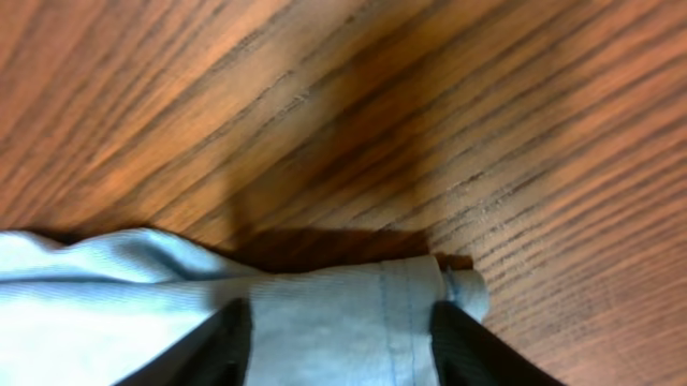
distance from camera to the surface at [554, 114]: 8.3 centimeters
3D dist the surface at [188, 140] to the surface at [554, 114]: 9.2 centimeters
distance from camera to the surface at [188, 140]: 9.2 centimeters
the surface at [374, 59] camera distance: 8.1 centimeters
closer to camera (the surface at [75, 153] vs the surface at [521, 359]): The surface at [521, 359]
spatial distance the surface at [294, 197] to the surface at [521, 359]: 6.3 centimeters
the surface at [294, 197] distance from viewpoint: 9.6 centimeters
